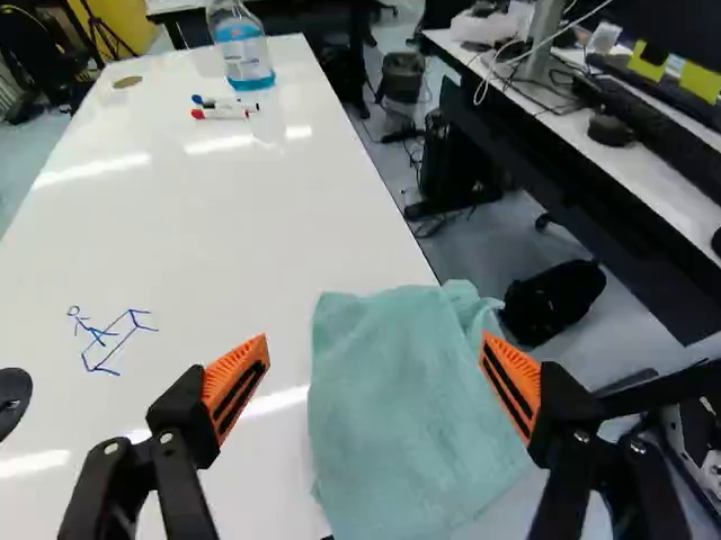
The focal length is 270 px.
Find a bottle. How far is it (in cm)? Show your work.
Position in the image: (237, 28)
Edges: (220, 48), (265, 37)
Apparent size = √((265 − 220)² + (48 − 37)²) = 46 px
Real size ≈ 9.9 cm
Distance = focal length × real size ÷ apparent size = 270 × 9.9 ÷ 46 = 58.1 cm
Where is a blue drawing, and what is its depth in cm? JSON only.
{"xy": [104, 338], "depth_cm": 29.7}
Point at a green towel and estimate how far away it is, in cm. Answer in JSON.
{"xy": [417, 447], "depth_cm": 19.9}
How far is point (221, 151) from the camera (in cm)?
49.9
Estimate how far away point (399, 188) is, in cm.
163.3
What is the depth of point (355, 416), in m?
0.210
